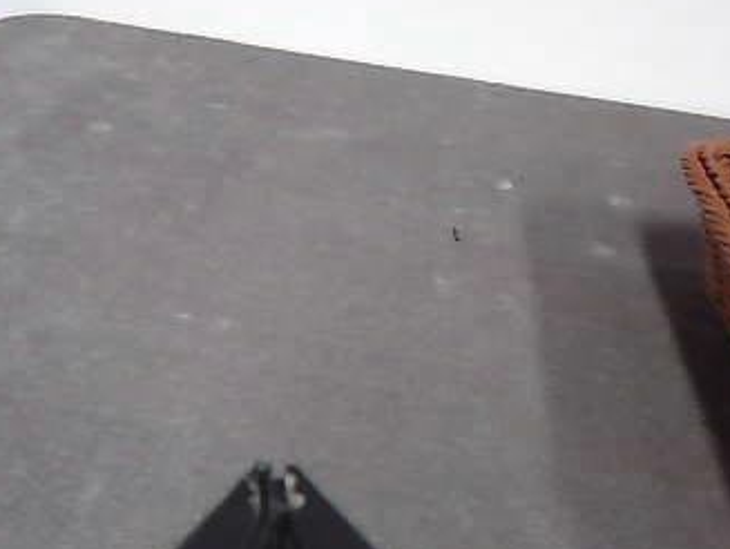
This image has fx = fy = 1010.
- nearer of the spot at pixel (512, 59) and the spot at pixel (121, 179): the spot at pixel (121, 179)
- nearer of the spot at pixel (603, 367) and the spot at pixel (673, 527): the spot at pixel (673, 527)
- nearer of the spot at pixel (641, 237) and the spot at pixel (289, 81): the spot at pixel (641, 237)
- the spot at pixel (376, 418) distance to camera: 14.3 inches
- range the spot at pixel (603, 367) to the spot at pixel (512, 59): 14.7 inches
